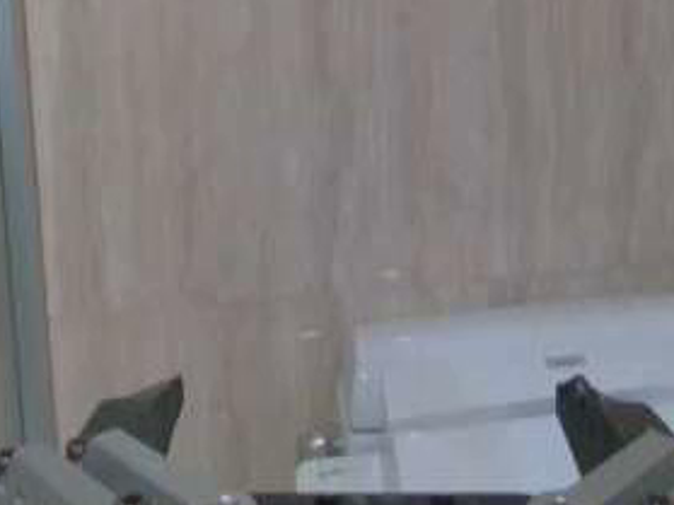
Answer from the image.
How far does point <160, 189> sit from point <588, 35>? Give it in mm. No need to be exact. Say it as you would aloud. Five hundred seventy-nine millimetres.
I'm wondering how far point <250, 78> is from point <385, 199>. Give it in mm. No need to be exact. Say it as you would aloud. Two hundred eleven millimetres.
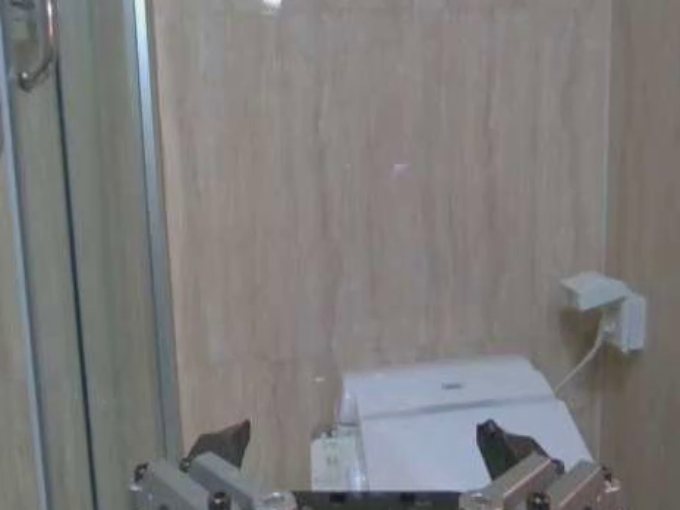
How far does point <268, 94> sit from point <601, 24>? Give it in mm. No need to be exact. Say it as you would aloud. Eight hundred seven millimetres.
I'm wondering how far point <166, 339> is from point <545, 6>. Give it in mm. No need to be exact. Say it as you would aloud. One thousand seventy millimetres.
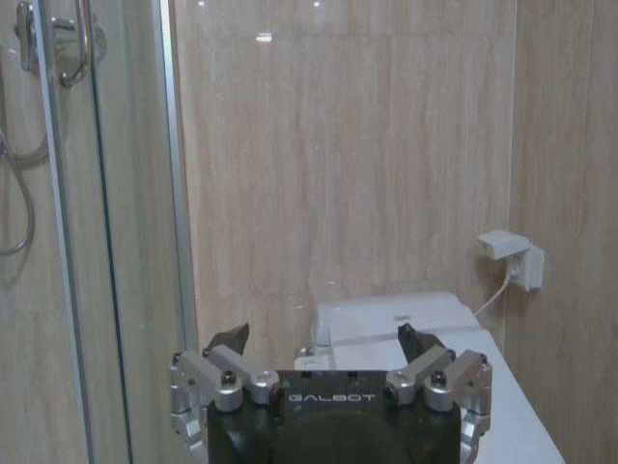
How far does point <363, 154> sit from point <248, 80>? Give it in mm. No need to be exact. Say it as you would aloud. Three hundred ninety-five millimetres.
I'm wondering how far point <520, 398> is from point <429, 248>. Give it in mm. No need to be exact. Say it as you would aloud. Four hundred eighty-seven millimetres.
